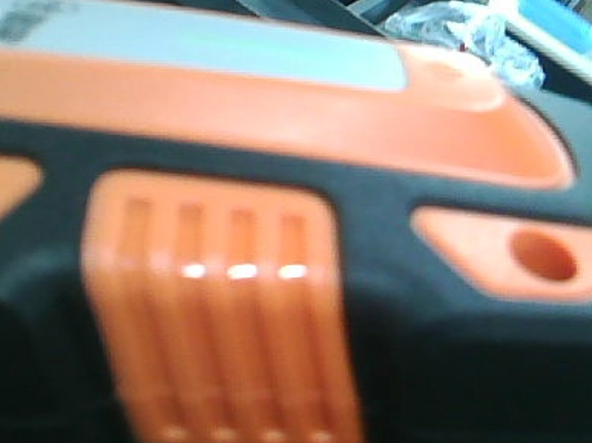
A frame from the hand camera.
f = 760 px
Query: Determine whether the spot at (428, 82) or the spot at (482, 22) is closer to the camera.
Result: Should be the spot at (428, 82).
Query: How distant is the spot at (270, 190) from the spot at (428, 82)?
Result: I get 27 mm.
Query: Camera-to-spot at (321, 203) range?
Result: The spot at (321, 203) sits about 65 mm away.
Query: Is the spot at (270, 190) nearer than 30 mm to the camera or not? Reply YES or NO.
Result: NO
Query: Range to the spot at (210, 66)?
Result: I'd say 80 mm.
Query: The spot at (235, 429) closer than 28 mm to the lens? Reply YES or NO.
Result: NO
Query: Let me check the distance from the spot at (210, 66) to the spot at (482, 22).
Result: 1488 mm or so.
